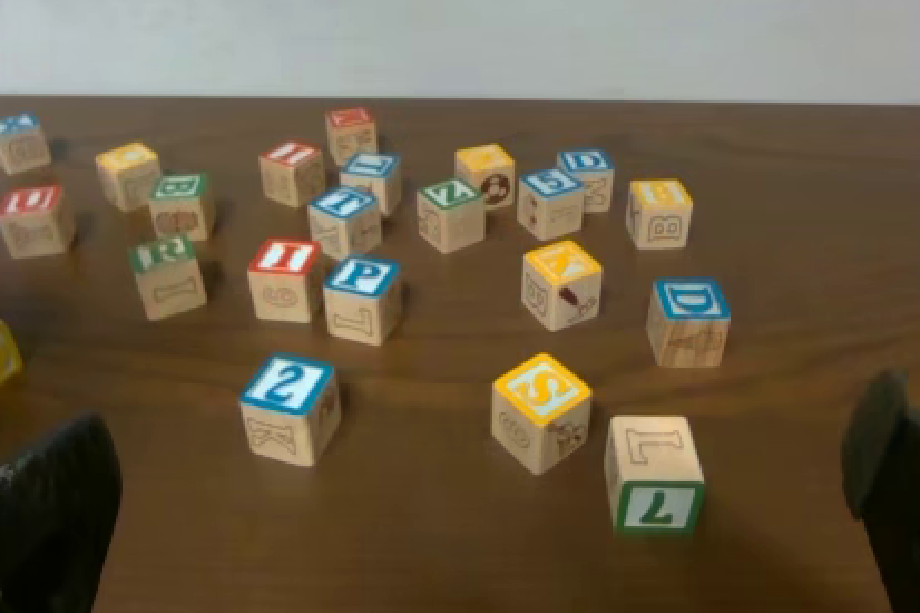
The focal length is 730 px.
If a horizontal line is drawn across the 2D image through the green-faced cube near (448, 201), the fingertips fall below it.
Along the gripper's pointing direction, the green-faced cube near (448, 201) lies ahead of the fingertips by 30.7cm.
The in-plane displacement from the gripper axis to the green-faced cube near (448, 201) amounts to 1.7cm left and 9.6cm down.
